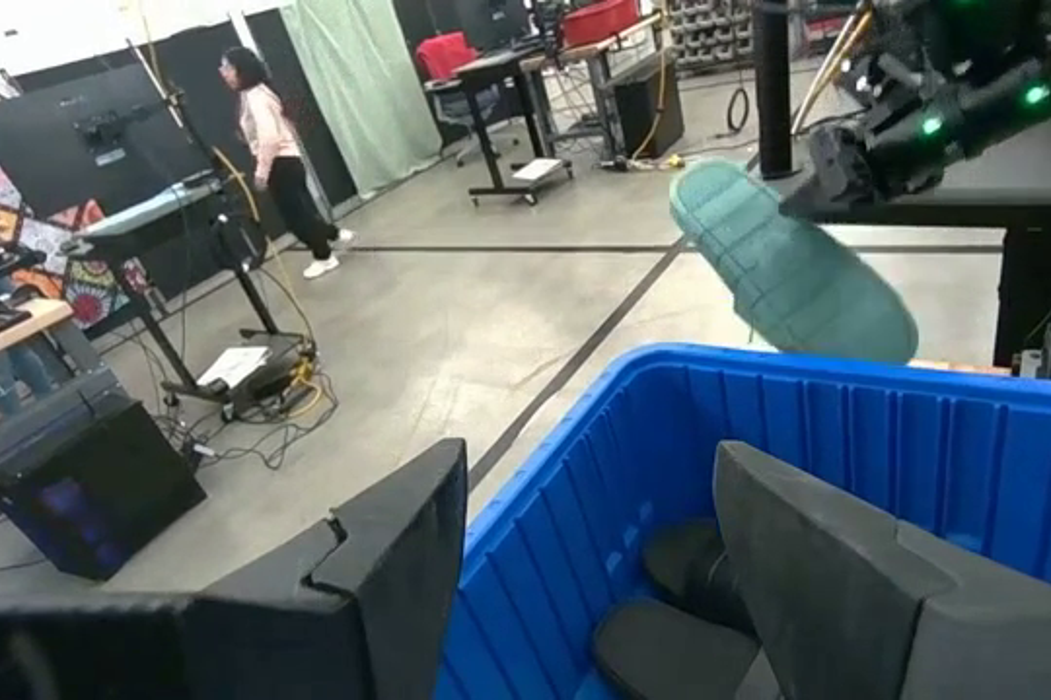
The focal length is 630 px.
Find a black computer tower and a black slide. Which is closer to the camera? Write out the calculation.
Black computer tower: at (94, 487), depth ≈ 218.7 cm
Black slide: at (688, 562), depth ≈ 55.3 cm
Compare the depths: 55.3 < 218.7
Closer to the camera: black slide
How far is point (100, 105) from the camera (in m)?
2.609
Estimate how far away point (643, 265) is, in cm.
306.0
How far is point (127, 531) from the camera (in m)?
2.283
